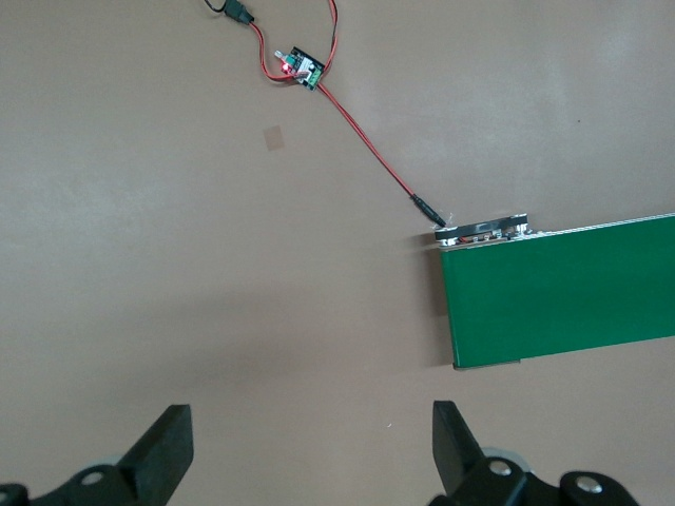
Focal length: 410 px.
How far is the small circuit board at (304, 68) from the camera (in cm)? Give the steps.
Real size ≈ 5.9 cm
Endpoints: (281, 53), (319, 78)
Size in the image = √((319 − 281)² + (78 − 53)²) = 45 px
Depth = focal length × real size / size in the image = 410 × 5.9 / 45 = 53.8 cm
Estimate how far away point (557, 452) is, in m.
0.594
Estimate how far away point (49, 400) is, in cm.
60.1
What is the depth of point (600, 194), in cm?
54.4
